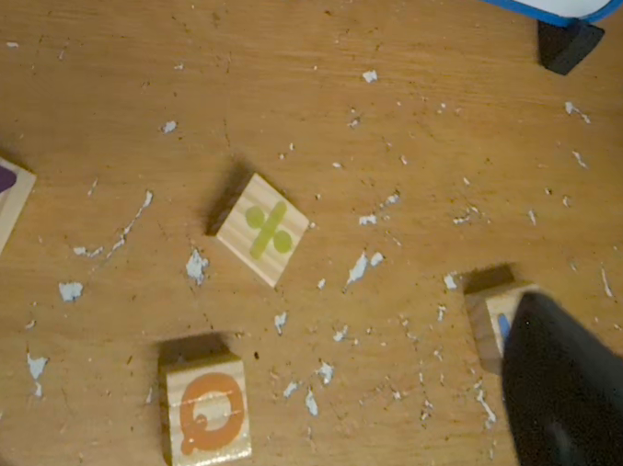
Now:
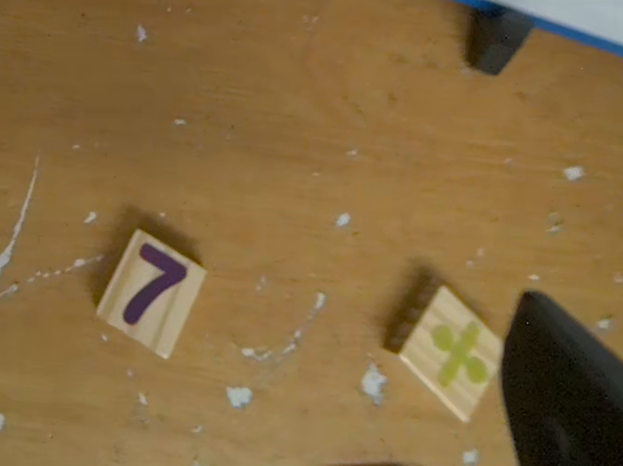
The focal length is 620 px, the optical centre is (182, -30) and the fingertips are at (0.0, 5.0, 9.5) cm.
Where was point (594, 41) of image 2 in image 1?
out of view
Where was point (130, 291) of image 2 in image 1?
out of view
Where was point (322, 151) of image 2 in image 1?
[151, 66]
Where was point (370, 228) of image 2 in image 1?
[194, 132]
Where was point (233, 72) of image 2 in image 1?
out of view
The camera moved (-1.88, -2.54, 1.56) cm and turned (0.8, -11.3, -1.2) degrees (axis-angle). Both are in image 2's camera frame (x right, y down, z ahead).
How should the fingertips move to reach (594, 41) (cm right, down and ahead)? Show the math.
Match in image 1: out of view, so can't triangulate
Depth ≈ 25.6 cm
Right of the camera = (x − centre x) × depth / focal length = (594 − 182) × 25.6 / 620 = 17.0 cm
Down from the camera = (y − centre y) × depth / focal length = (41 − (-30)) × 25.6 / 620 = 2.9 cm
Offset = (right, down, depth) − fingertips = (17.0, 2.9, 25.6) − (0.0, 5.0, 9.5) = (17.0, -2.1, 16.1) cm
Would the fingertips close on that exact spot? no
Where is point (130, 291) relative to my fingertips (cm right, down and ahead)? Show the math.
Match in image 1: out of view, so can't triangulate
Depth ≈ 21.5 cm
Right of the camera ≈ -1.8 cm
Down from the camera ≈ 10.5 cm
Offset = (right, down, depth) − fingertips = (-1.8, 10.5, 21.5) − (0.0, 5.0, 9.5) = (-1.8, 5.5, 12.0) cm
Would the fingertips close on that exact spot? no
